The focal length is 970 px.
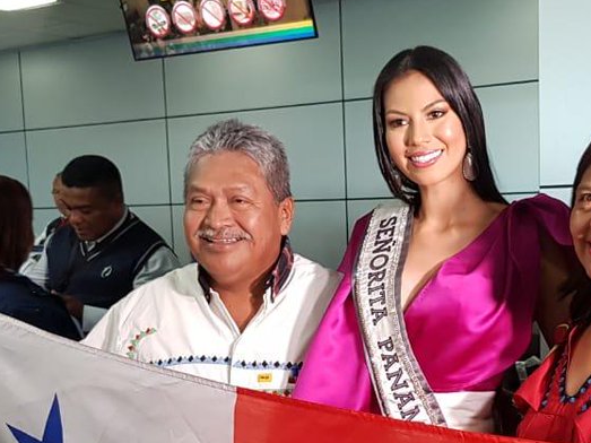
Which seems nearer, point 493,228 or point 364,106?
point 493,228

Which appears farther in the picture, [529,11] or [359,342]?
[529,11]

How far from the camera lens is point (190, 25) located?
4555mm

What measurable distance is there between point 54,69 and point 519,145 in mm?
4580

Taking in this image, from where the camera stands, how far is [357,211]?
24.2 feet

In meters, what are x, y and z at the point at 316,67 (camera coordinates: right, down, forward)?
(0.17, -1.16, 7.55)

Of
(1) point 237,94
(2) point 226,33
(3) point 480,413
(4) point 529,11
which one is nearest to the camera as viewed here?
(3) point 480,413

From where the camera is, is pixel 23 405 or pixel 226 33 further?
pixel 226 33

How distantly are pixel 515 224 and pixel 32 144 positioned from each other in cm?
802

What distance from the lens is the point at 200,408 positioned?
5.49 feet

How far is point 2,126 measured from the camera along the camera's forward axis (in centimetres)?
961

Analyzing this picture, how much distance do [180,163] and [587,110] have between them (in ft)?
18.2

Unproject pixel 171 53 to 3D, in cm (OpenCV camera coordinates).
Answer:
(-57, -77, 466)

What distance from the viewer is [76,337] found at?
10.4 ft

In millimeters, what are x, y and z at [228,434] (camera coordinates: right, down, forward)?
(-113, 360, 1623)

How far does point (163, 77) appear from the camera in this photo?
331 inches

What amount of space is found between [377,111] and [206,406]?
730 mm

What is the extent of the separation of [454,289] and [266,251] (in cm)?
43

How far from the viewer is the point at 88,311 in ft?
12.4

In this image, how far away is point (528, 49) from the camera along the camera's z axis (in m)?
6.52

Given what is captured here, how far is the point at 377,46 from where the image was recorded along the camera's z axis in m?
7.24

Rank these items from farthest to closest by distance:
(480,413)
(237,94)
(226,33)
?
(237,94), (226,33), (480,413)

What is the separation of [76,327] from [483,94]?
4314 mm
